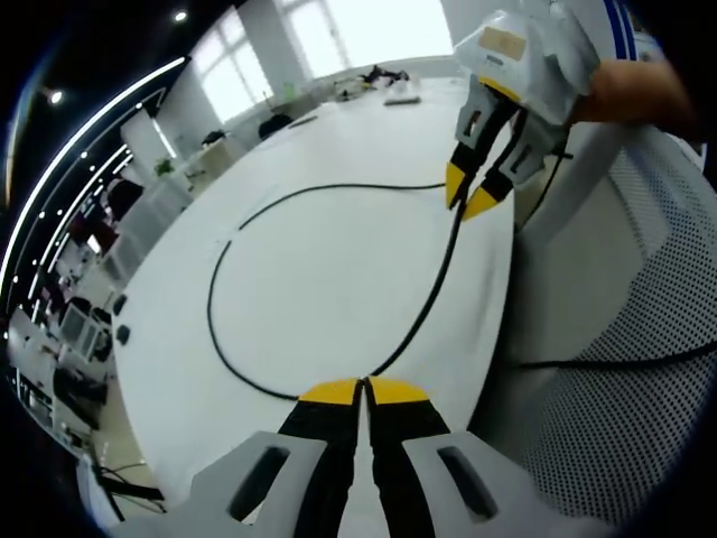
Between the surface at x=398, y=215 and the surface at x=295, y=112, the one more in the foreground is the surface at x=398, y=215.
Comparing the surface at x=192, y=284 with the surface at x=290, y=358, the nearer to the camera is the surface at x=290, y=358.
Measured point to point, the surface at x=192, y=284 and the surface at x=290, y=358 are 35.0 cm apart.
